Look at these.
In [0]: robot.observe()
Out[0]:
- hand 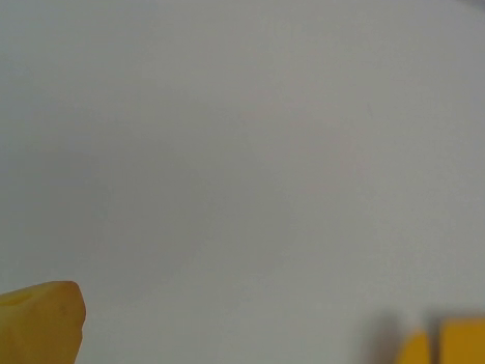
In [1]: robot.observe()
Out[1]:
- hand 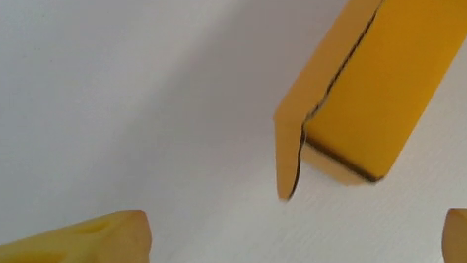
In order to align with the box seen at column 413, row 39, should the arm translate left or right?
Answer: right
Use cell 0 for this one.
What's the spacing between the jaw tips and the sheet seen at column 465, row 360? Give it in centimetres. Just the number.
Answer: 20.8
